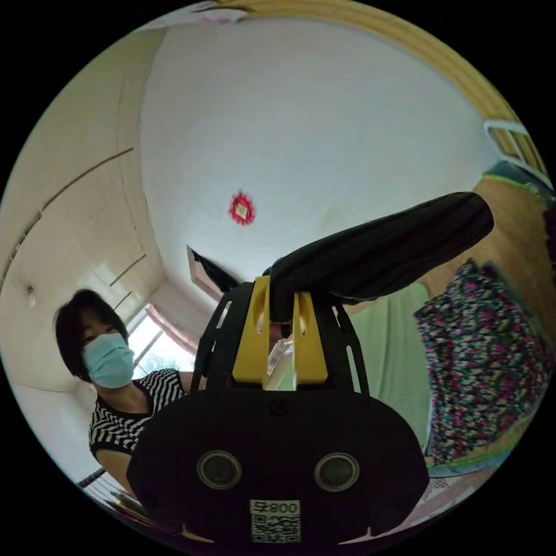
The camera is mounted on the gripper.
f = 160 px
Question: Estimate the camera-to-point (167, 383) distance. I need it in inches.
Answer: I'd estimate 18.4 inches.

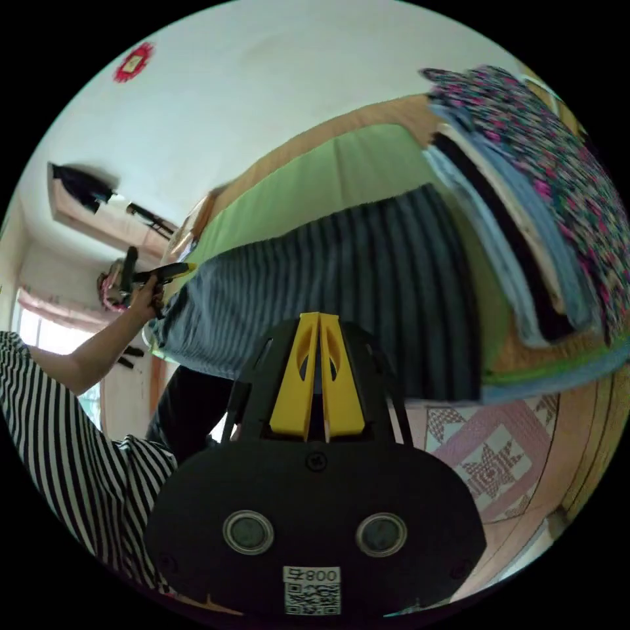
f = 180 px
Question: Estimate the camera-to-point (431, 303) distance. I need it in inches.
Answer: I'd estimate 7.2 inches.

